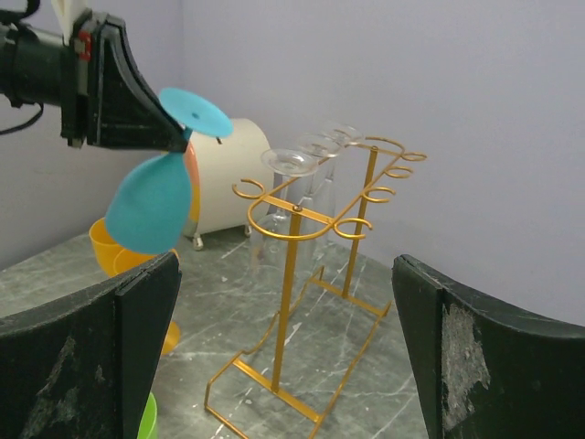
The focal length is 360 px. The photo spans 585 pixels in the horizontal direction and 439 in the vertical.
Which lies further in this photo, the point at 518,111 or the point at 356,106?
the point at 356,106

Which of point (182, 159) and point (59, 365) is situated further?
point (182, 159)

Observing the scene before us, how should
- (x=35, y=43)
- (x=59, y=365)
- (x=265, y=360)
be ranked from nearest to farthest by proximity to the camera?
(x=59, y=365)
(x=35, y=43)
(x=265, y=360)

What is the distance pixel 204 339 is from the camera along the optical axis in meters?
0.594

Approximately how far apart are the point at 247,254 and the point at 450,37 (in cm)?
56.8

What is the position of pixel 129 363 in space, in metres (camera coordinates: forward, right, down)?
(0.106, -0.051, 0.044)

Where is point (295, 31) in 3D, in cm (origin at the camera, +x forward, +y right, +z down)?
(71.7, -0.7, -37.2)

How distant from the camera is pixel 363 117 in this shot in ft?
2.373

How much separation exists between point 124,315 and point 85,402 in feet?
0.080

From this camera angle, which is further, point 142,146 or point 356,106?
point 356,106

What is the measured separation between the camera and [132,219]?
38.0cm

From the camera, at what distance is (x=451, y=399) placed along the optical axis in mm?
94

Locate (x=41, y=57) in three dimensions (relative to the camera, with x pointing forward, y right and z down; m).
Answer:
(0.271, -0.196, -0.122)

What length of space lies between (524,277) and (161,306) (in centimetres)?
75.3

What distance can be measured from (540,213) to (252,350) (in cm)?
55.6

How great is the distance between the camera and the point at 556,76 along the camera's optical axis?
21.36 inches

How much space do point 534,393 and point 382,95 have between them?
27.05 inches

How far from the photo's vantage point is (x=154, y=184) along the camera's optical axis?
1.218 ft

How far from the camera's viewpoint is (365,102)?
709 millimetres

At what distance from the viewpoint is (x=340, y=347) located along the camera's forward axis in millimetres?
624

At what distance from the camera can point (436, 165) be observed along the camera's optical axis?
27.27 inches

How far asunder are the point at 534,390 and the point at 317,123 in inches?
29.70

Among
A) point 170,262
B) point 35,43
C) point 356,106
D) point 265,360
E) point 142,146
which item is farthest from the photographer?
point 356,106
